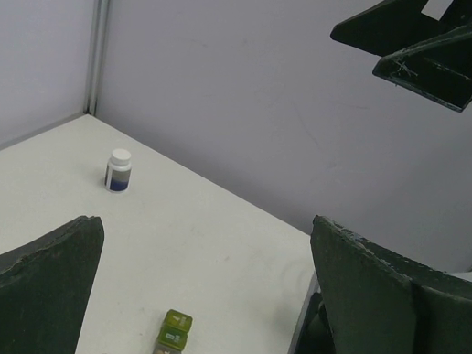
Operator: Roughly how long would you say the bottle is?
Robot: around 9.1 cm
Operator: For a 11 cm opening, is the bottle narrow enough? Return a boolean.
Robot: true
